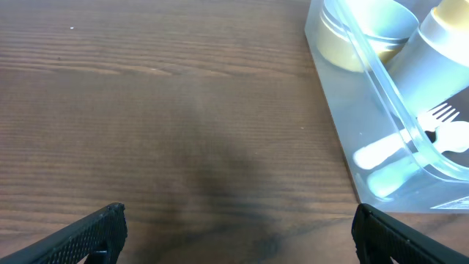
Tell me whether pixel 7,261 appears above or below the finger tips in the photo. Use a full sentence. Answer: Pixel 7,261 appears below the finger tips in the photo.
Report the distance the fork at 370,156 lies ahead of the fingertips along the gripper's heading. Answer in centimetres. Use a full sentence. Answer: In the pointing direction, the distance still to close between the jaws and the fork at 370,156 is 9.8 centimetres.
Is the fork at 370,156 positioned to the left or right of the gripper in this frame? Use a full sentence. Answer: Horizontally, the fork at 370,156 is offset from the gripper to the right.
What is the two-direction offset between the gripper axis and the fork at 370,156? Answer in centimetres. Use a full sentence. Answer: It's 11.3 centimetres to the right and 3.3 centimetres down in the gripper's frame.
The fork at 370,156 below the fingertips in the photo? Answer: No.
